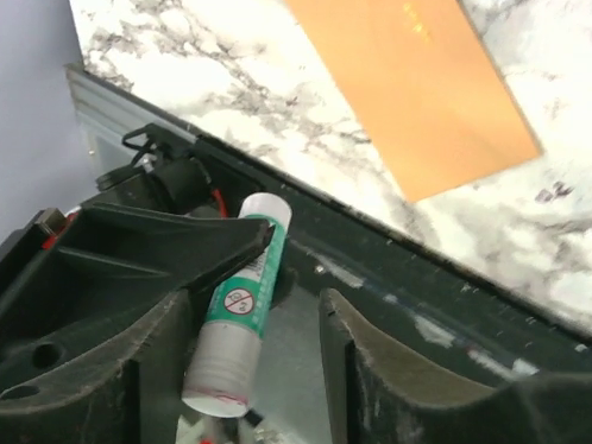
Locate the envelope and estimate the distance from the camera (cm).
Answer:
(400,57), 32.6 cm

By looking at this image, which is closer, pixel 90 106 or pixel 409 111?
pixel 409 111

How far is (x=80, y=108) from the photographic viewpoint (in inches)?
27.21

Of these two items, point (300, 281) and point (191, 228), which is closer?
point (191, 228)

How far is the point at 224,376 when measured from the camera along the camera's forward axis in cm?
13.0

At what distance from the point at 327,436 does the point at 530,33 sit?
59.6cm

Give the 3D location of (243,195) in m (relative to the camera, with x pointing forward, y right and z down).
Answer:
(0.514, -0.059, -0.029)

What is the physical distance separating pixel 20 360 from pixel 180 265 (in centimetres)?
5.6

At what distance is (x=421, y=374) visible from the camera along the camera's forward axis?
7.8cm

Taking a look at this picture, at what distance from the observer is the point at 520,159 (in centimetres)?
30.7

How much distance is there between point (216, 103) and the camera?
482mm

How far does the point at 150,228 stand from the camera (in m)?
0.175

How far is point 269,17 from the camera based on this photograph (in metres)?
0.386

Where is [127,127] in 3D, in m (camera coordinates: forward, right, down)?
(0.621, -0.227, -0.127)

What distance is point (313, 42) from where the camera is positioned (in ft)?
1.204

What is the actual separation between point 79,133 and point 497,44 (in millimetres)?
641

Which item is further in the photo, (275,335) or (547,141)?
(275,335)

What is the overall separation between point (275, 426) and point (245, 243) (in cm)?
72.6
